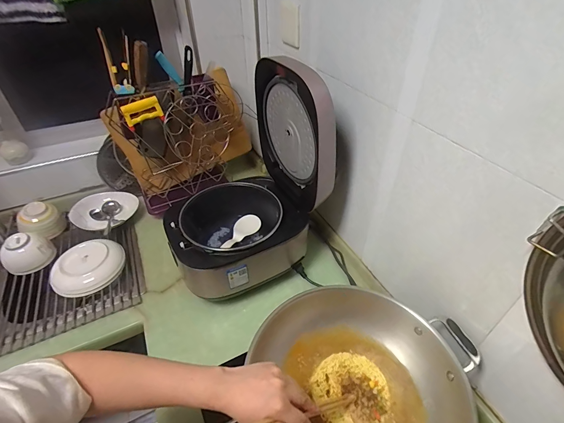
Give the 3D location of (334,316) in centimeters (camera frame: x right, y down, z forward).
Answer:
(10.2, 20.1, 60.1)

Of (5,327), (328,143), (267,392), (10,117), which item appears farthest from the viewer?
(10,117)

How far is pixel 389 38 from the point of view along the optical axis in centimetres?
50.4

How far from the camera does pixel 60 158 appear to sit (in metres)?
0.996

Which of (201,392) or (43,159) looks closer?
(201,392)

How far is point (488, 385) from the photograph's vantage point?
0.535 metres

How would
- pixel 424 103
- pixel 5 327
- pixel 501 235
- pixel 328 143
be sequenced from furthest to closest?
pixel 5 327 → pixel 328 143 → pixel 424 103 → pixel 501 235

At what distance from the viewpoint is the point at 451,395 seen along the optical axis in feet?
1.564

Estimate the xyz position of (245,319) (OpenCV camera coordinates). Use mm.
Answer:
(-86, 254, 733)

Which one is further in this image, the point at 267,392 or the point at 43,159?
the point at 43,159

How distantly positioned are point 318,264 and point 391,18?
0.578 metres

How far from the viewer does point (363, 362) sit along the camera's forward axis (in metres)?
0.551

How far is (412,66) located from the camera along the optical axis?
0.484 m

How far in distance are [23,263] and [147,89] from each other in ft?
1.861

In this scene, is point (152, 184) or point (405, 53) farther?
point (152, 184)

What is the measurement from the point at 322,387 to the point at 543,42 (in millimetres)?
551

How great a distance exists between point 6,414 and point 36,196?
3.111 ft

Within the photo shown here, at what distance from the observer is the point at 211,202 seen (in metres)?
0.847

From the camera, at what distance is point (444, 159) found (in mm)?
481

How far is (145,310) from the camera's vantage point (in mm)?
752

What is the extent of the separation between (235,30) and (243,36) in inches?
1.11

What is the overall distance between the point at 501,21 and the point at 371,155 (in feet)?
1.049

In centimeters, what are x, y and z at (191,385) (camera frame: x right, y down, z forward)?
(-10.8, 20.8, 37.4)
